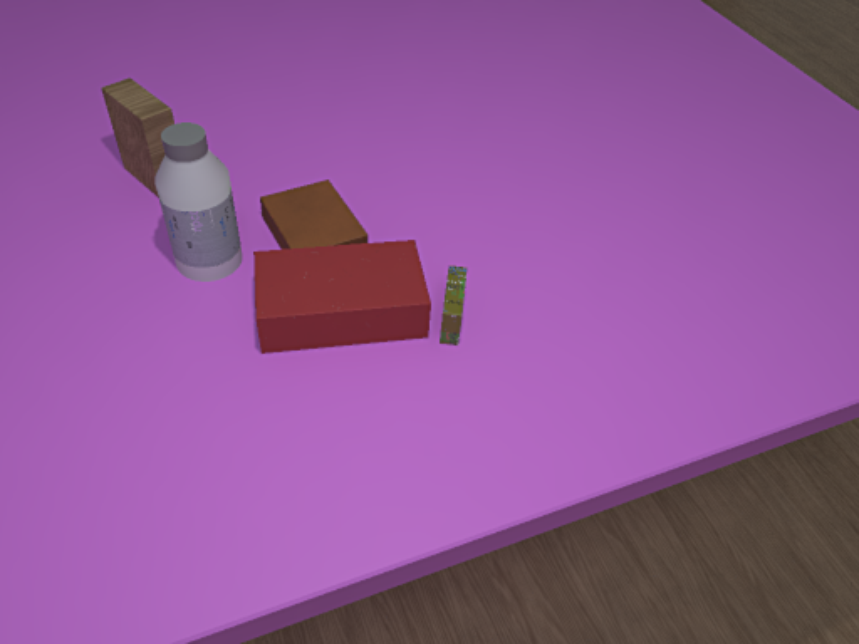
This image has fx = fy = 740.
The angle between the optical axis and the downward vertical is 43 deg.
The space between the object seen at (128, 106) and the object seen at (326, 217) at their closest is 3.1 inches.
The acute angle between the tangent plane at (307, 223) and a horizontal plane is 0 deg.
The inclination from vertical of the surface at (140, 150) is 1 deg.
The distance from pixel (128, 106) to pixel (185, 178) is 5.2 inches.
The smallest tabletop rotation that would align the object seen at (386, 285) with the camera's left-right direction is 10 deg.
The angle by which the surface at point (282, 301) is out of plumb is 90 deg.
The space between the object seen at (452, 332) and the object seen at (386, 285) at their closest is 0.3 inches.
